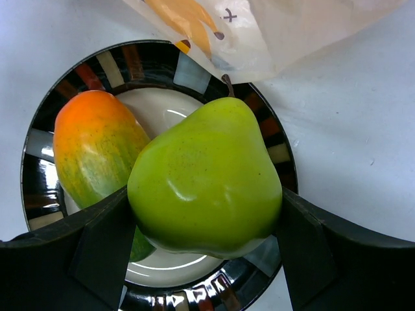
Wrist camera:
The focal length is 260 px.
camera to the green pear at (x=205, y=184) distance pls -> 9.9 centimeters
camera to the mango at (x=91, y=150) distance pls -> 14.9 centimeters
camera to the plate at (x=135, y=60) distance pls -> 18.4 centimeters
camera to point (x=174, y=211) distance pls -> 9.9 centimeters
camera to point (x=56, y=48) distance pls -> 21.8 centimeters
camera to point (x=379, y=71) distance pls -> 16.1 centimeters
